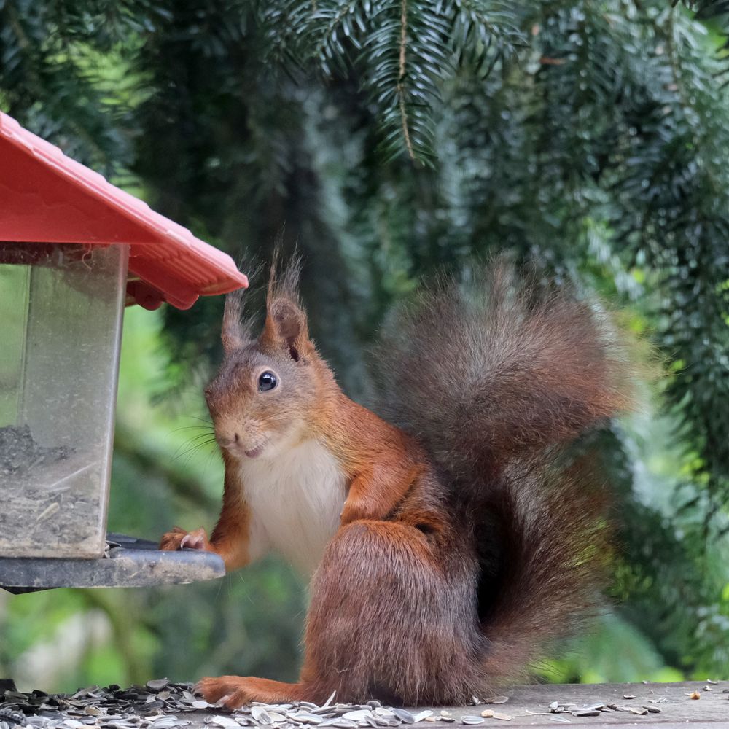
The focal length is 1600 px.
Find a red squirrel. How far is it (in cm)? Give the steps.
Location: (420, 488)
Edge pixels: (278, 699), (547, 287)
Size in the image = √((547 - 278)² + (699 - 287)²) = 492 px
True size ≈ 20.0 cm
Depth = focal length × true size / size in the image = 1600 × 20.0 / 492 = 65.0 cm
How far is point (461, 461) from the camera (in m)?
0.660
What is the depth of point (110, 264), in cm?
55.9
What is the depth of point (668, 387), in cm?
67.1
